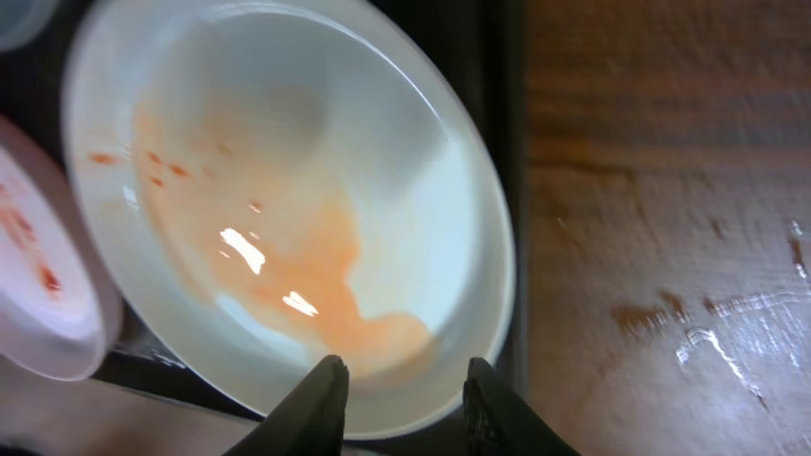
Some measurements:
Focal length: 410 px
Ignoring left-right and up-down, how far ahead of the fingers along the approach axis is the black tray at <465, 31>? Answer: 6.2cm
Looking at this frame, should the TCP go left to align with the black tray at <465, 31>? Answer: No
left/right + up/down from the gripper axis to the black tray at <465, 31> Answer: 1.9cm right / 7.3cm up
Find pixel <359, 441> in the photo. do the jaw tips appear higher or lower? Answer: Higher
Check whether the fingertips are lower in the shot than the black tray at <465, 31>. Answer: Yes
